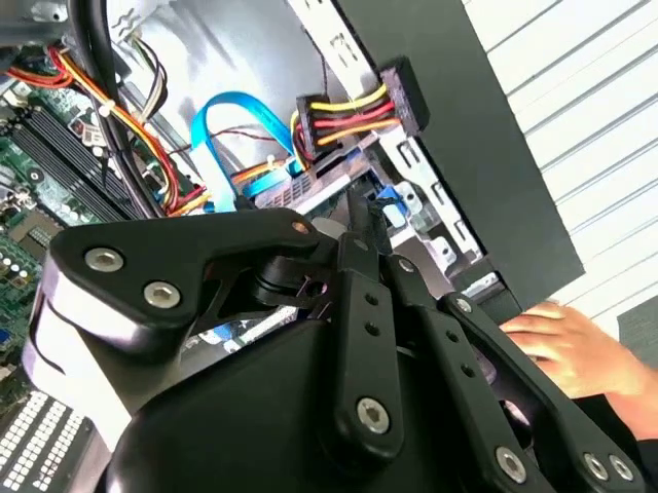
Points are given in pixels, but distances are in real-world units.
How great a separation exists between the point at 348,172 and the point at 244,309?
10.8 cm

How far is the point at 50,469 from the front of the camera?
1.141 feet

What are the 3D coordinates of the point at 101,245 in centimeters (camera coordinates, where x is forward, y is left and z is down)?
(7.4, 4.1, 0.0)

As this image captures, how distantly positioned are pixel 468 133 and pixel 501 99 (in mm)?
17

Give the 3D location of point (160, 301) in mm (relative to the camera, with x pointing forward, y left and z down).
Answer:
(70, 29, 10)

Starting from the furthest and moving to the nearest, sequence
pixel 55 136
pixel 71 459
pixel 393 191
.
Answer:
1. pixel 71 459
2. pixel 55 136
3. pixel 393 191

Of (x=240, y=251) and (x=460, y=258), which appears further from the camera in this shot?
(x=460, y=258)

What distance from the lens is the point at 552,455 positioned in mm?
85

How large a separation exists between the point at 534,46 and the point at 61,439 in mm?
528

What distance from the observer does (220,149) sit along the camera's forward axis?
1.065 feet

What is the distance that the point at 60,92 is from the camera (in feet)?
0.91

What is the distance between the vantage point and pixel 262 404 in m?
0.07

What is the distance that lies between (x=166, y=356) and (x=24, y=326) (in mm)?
385

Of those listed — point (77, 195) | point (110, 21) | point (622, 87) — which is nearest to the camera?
point (110, 21)

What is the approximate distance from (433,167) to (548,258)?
0.07 meters

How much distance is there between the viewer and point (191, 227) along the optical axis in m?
0.09

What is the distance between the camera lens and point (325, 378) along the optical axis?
0.237 feet

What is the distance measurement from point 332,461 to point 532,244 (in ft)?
0.52

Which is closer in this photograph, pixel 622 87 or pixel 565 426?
pixel 565 426

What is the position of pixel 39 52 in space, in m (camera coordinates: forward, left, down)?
(0.254, 0.182, -0.121)

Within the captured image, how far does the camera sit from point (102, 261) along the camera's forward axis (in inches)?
2.81

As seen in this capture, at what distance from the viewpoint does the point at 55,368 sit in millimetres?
79
